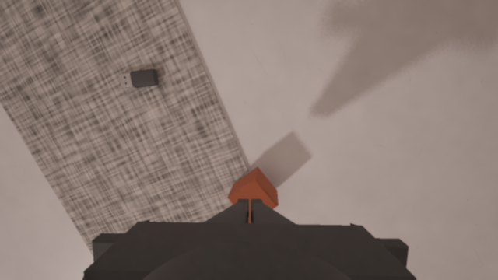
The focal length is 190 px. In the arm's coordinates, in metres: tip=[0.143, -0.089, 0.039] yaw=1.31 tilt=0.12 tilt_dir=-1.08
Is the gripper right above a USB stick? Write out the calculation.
USB stick: pixel (139, 78)
Spot straight below the gripper: (252, 189)
Offset right in the picture ≈ -0.103 m
Offset up in the picture ≈ 0.088 m
Picture right, in the arm's axes = (cos(yaw), sin(yaw)) = (cos(1.31), sin(1.31)) = (0.258, 0.966)
Picture up, in the arm's axes = (-sin(yaw), cos(yaw)) = (-0.966, 0.258)
Move = offset right * picture right + offset up * picture up = -0.103 * (0.258, 0.966) + 0.088 * (-0.966, 0.258) = (-0.112, -0.077) m
Target = tip + move = (0.143, -0.089) + (-0.112, -0.077) = (0.031, -0.166) m
Length of the move = sqrt((-0.112)^2 + (-0.077)^2) = 0.136 m
Lined up (within 0.02 m)? 0.136 >= 0.02, so no
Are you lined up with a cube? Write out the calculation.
Cube: pixel (254, 190)
Spot straight below the gripper: (252, 189)
Offset right in the picture ≈ 0.002 m
Offset up in the picture ≈ 0.000 m
Picture right, in the arm's axes = (cos(yaw), sin(yaw)) = (cos(1.31), sin(1.31)) = (0.258, 0.966)
Picture up, in the arm's axes = (-sin(yaw), cos(yaw)) = (-0.966, 0.258)
Move = offset right * picture right + offset up * picture up = 0.002 * (0.258, 0.966) + 0.000 * (-0.966, 0.258) = (0.001, 0.002) m
Target = tip + move = (0.143, -0.089) + (0.001, 0.002) = (0.144, -0.087) m
Length of the move = sqrt(0.001^2 + 0.002^2) = 0.002 m
Lined up (within 0.02 m)? 0.002 < 0.02, so yes
